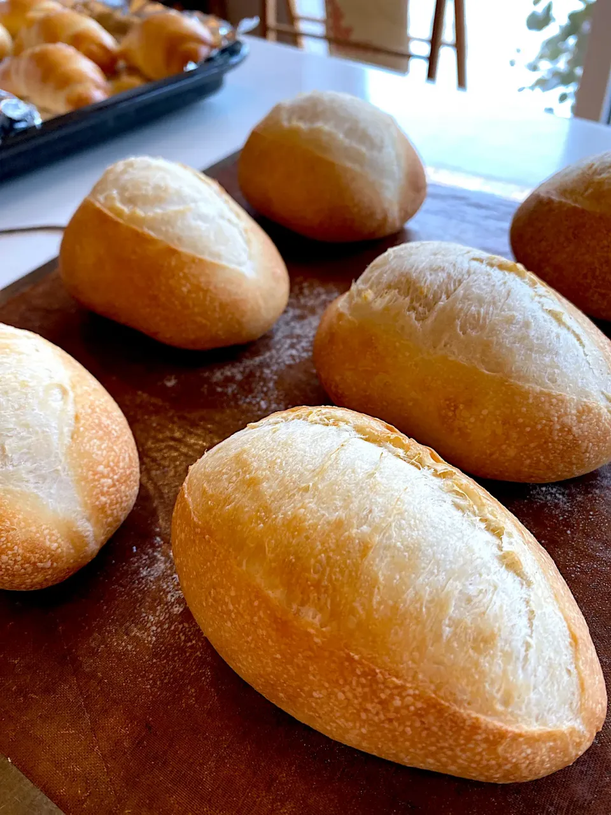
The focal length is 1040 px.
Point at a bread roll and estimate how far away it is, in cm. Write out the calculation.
Position in the image: (172, 258)
Opposite edges: (77, 210), (282, 310)
Size in the image = √((282 − 77)² + (310 − 210)²) = 228 px
True size ≈ 11.0 cm
Distance = focal length × true size ÷ size in the image = 1040 × 11.0 ÷ 228 = 50.2 cm
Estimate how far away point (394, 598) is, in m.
0.360
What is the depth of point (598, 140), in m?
0.679
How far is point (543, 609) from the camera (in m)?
0.370
